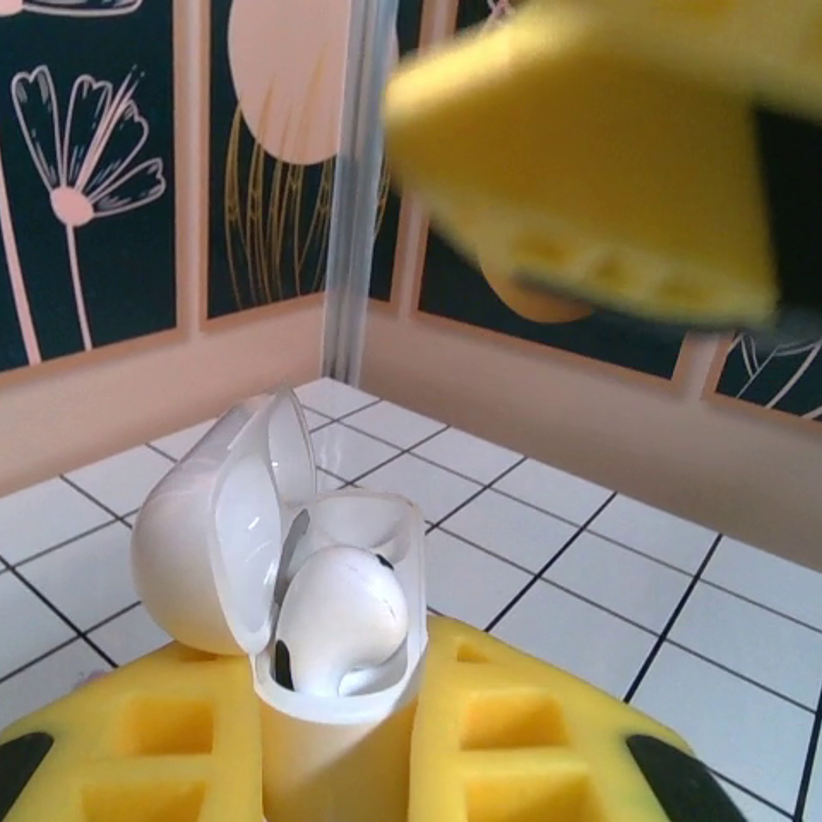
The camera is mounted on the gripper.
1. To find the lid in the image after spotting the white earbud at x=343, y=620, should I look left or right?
left
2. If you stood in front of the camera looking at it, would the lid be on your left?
no
